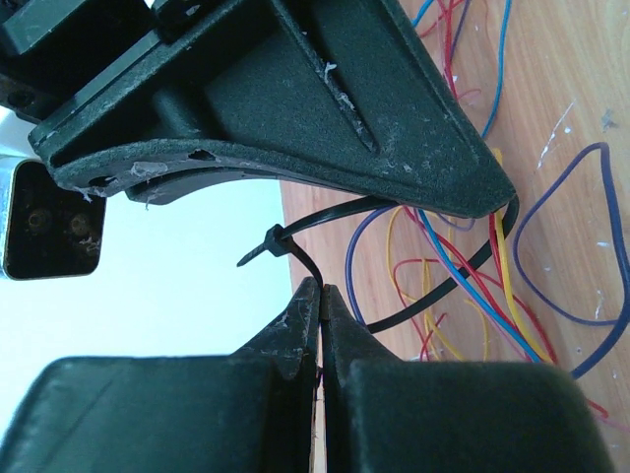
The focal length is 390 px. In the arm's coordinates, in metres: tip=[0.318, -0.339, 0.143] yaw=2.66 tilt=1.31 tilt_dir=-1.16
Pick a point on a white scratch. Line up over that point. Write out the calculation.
White scratch: at (572, 103)
Where the gripper would land: (554, 265)
Gap right in the picture: about -0.004 m
Gap up in the picture: about 0.076 m
Picture right, in the arm's axes = (cos(yaw), sin(yaw)) = (cos(2.66), sin(2.66)) = (-0.886, 0.463)
Picture up, in the arm's axes = (-sin(yaw), cos(yaw)) = (-0.463, -0.886)
Move = gap right * picture right + gap up * picture up = -0.004 * (-0.886, 0.463) + 0.076 * (-0.463, -0.886) = (-0.032, -0.069) m
Goal = tip + move = (0.318, -0.339) + (-0.032, -0.069) = (0.286, -0.408) m
Length of the move = sqrt((-0.032)^2 + (-0.069)^2) = 0.076 m
Lined up already (within 0.02 m)? 0.076 >= 0.02, so no
